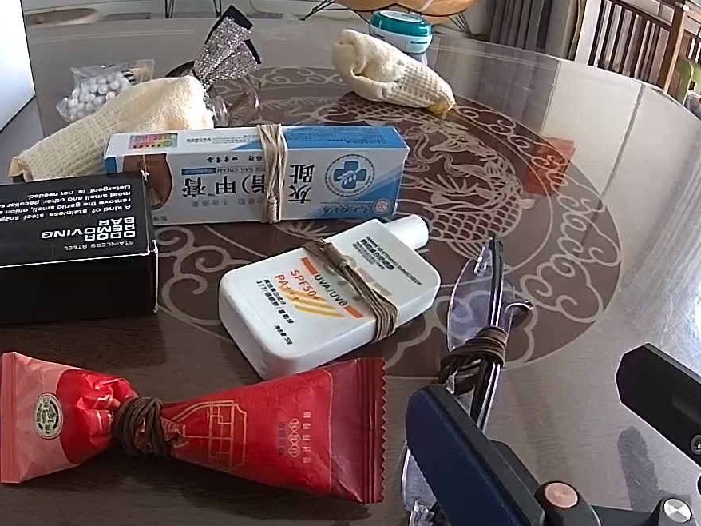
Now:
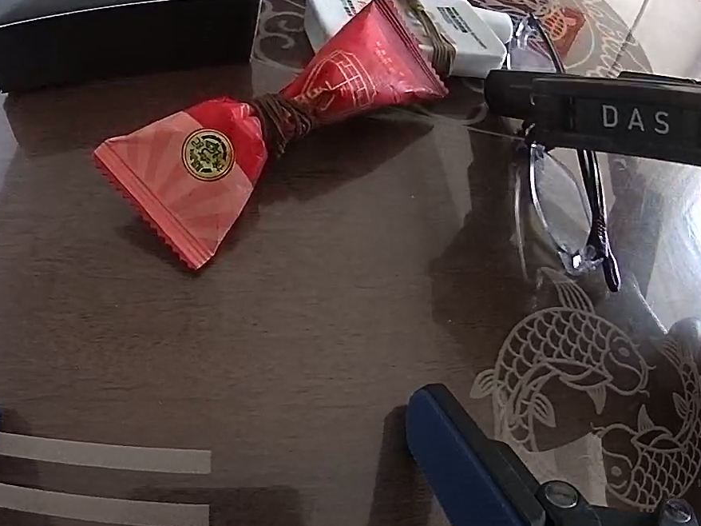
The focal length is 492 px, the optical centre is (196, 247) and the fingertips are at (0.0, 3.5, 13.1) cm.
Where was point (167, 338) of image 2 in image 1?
out of view
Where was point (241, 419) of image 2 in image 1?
out of view
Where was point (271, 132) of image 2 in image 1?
[120, 435]
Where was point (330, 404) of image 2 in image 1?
out of view
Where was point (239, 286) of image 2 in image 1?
out of view
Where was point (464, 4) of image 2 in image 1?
[392, 231]
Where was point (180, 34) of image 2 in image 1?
[81, 291]
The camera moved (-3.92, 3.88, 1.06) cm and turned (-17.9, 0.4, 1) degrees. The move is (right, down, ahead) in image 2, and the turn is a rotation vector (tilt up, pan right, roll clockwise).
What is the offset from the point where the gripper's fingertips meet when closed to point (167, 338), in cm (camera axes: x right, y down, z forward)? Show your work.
Same point in image 1: out of view, so can't triangulate
Depth ≈ 12.7 cm
Right of the camera = (x − centre x) × depth ÷ focal length = (167 − 196) × 12.7 ÷ 492 = -0.7 cm
Down from the camera = (y − centre y) × depth ÷ focal length = (338 − 247) × 12.7 ÷ 492 = 2.3 cm
From the fingertips = (right, down, depth) − fingertips = (-0.7, 2.3, 12.7) − (0.0, 3.5, 13.1) = (-0.7, -1.2, -0.4) cm
Would closing now pinch that exact spot? maybe
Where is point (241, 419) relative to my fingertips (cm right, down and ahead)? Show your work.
Same point in image 1: out of view, so can't triangulate
Depth ≈ 11.5 cm
Right of the camera ≈ 1.1 cm
Down from the camera ≈ 4.2 cm
From the fingertips = (right, down, depth) − fingertips = (1.1, 4.2, 11.5) − (0.0, 3.5, 13.1) = (1.1, 0.7, -1.6) cm
Would closing now pinch that exact spot? yes
